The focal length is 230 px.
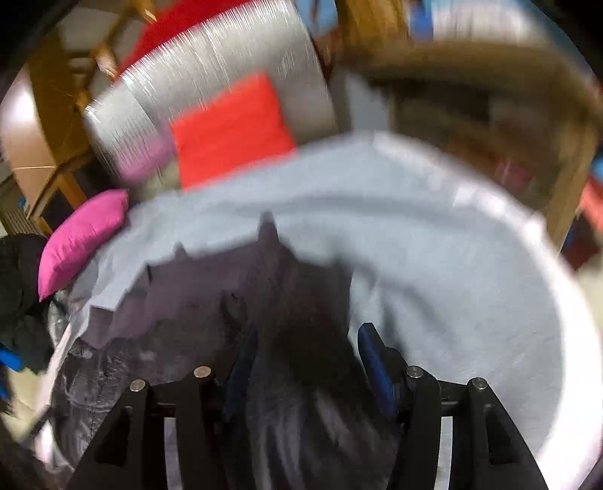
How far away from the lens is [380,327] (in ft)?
0.651

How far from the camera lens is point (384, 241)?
10.30 inches

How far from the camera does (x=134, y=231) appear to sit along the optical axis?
48.6 centimetres

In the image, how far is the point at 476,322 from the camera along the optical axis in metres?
0.162

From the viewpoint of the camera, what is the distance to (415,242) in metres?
0.245

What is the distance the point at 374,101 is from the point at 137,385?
1.039 meters

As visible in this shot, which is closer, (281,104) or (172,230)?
(172,230)

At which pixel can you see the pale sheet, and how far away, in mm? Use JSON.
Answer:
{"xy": [434, 245], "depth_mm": 231}

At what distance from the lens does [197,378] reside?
69 mm

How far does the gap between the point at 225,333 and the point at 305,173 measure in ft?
1.221

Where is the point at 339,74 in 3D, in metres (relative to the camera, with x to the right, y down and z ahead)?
(0.127, -0.719, 0.644)

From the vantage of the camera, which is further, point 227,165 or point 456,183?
point 227,165

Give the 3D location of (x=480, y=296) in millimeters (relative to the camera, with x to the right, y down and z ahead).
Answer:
(168, 30, 174)

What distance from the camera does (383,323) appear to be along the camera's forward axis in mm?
200

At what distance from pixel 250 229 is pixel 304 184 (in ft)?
0.437

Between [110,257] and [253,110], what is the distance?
62.0cm

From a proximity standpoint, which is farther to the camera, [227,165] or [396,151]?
[227,165]

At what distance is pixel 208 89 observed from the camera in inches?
23.81
